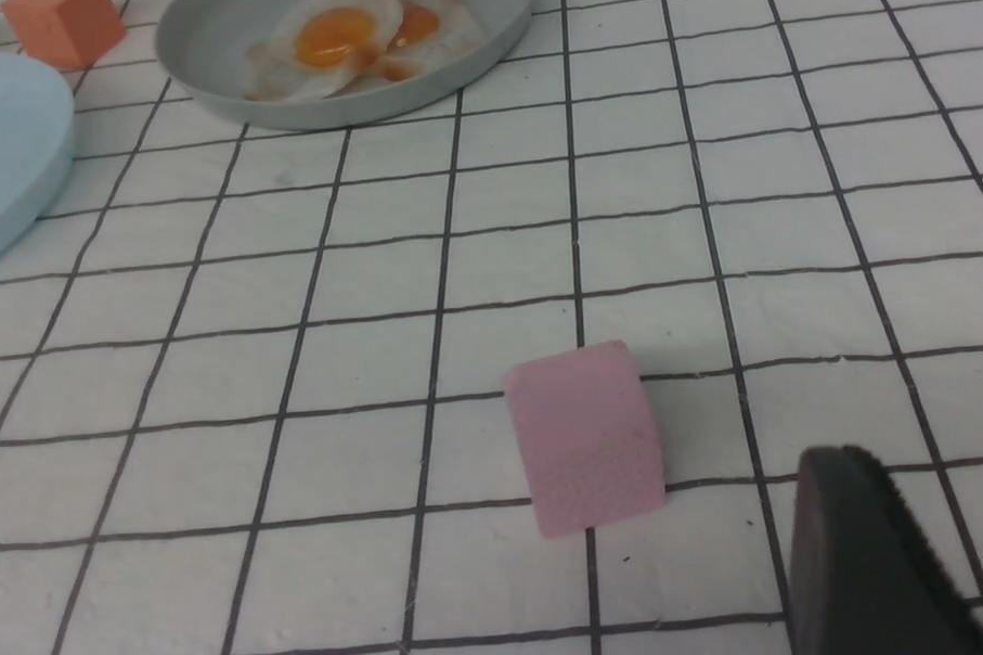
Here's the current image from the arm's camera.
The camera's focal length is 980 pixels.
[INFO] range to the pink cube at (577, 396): 25.8 cm
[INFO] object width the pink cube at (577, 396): 3.5 cm
